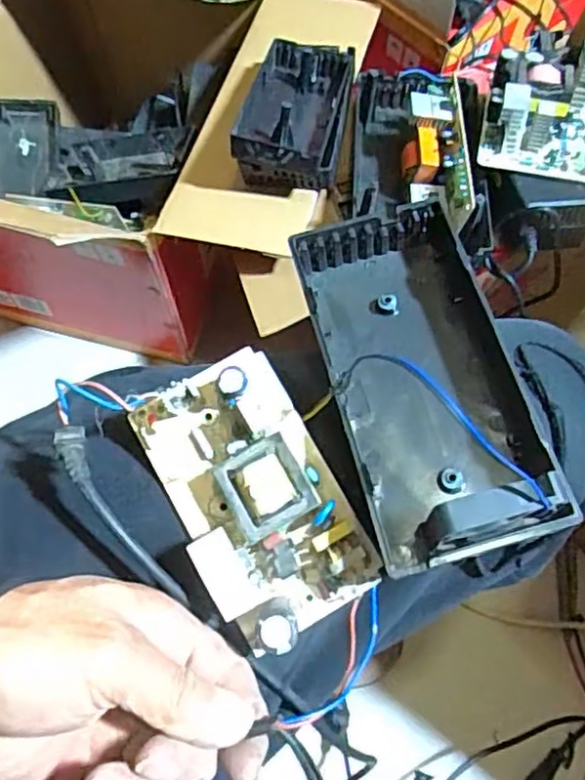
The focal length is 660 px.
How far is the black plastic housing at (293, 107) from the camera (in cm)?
64.3
